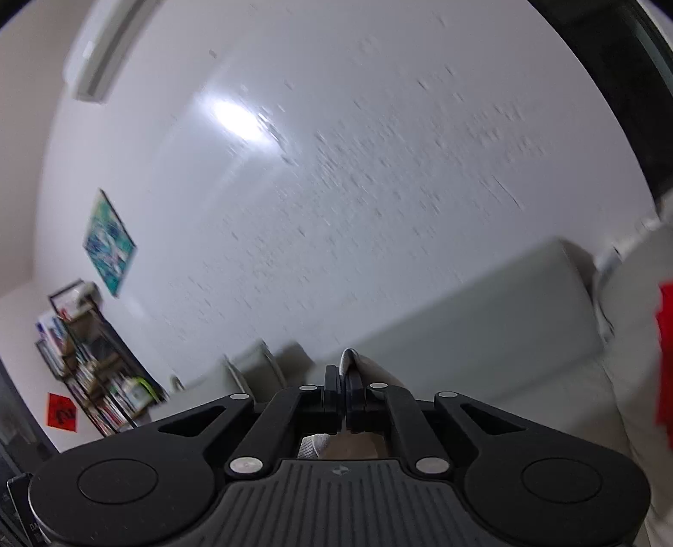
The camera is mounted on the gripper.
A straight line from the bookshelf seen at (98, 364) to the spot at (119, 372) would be 0.17 meters long.
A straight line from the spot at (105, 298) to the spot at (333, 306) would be 1.47 meters long.
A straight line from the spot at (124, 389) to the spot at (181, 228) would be 1.37 meters long.
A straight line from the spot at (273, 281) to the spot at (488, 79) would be 0.89 meters long.
